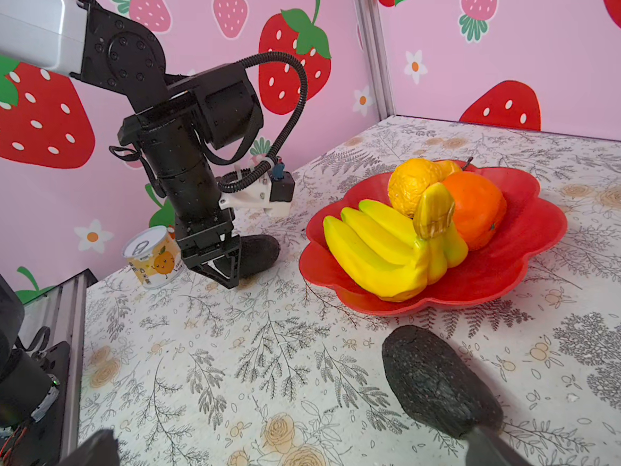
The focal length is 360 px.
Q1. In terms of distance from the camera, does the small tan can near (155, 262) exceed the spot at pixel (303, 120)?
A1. No.

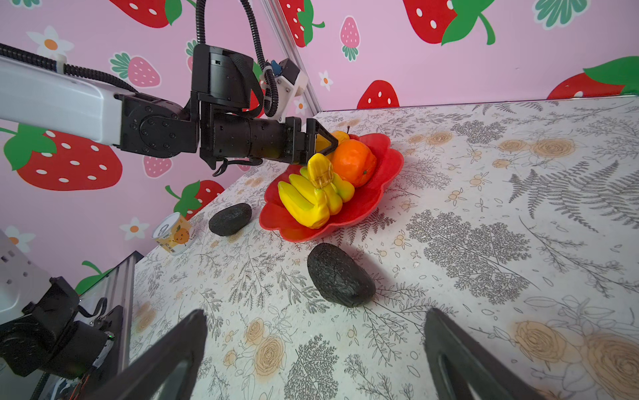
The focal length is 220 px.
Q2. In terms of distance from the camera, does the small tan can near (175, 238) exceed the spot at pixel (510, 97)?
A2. Yes.

